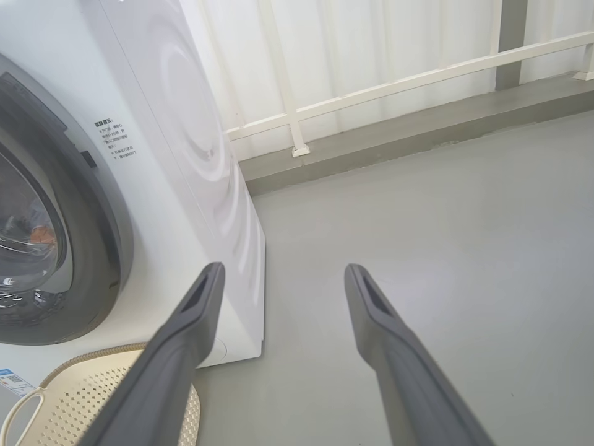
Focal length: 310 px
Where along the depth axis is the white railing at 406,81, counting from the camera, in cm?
Roughly 125.3 cm from the viewpoint.
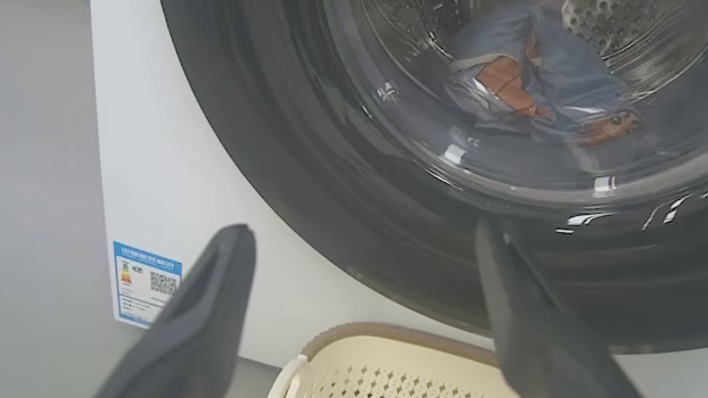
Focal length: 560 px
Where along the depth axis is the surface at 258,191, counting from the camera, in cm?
Roughly 40.5 cm from the viewpoint.
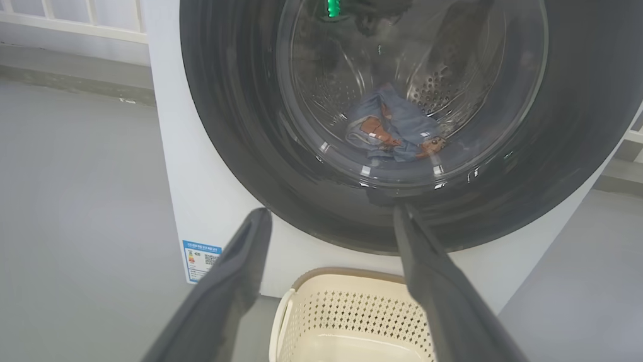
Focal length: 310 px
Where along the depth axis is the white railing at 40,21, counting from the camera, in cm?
Roughly 115.3 cm from the viewpoint.
